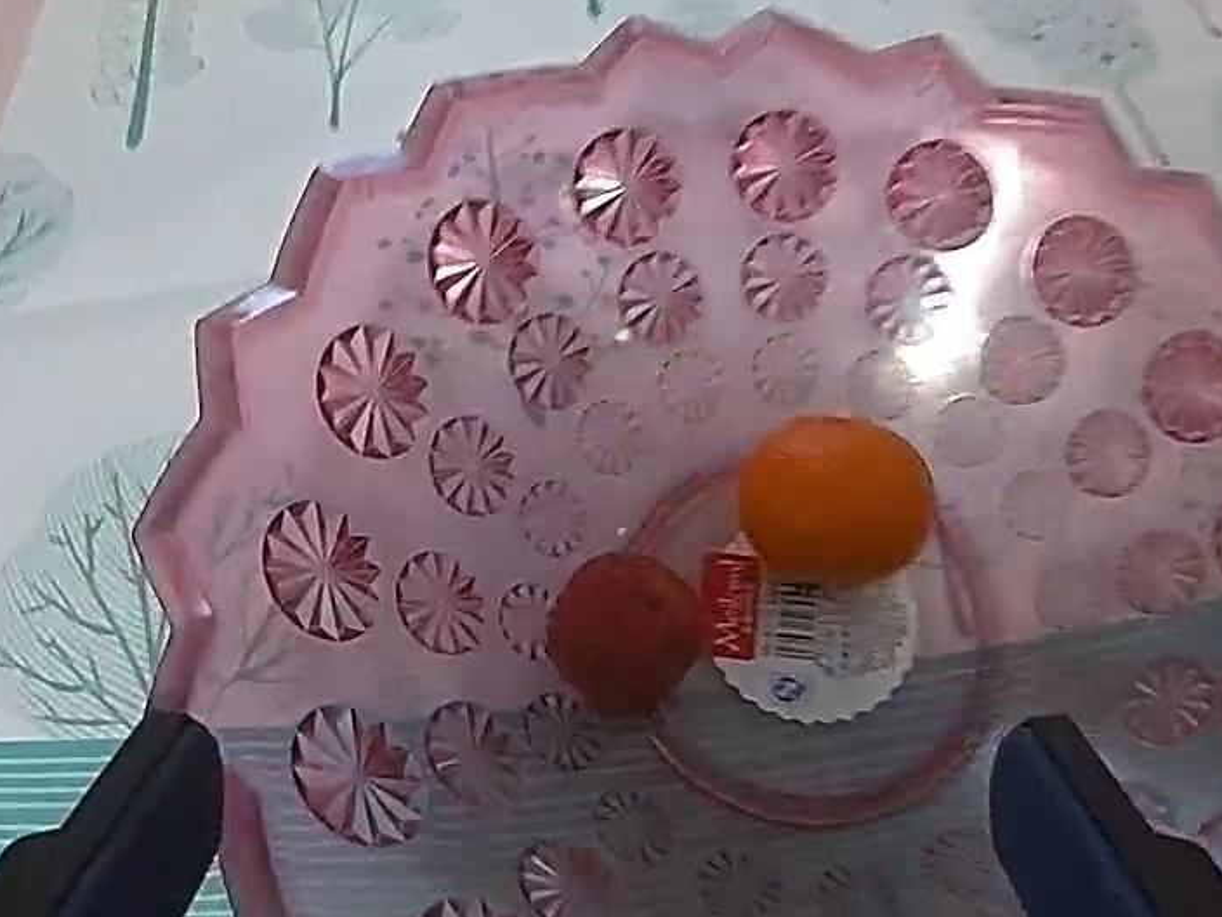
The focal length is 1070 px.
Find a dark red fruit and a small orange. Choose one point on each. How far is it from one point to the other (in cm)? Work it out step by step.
Dark red fruit: at (624, 631), depth ≈ 22.2 cm
Small orange: at (837, 497), depth ≈ 22.4 cm
Offset in the image plane ≈ 5.3 cm
Depth offset = 22.4 - 22.2 = 0.2 cm
Distance = √(offset in the image plane² + depth offset²) = √(5.3² + 0.2²) = 5.3 cm
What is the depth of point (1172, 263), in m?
0.248
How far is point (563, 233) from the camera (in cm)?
26.2
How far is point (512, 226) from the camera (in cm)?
25.5
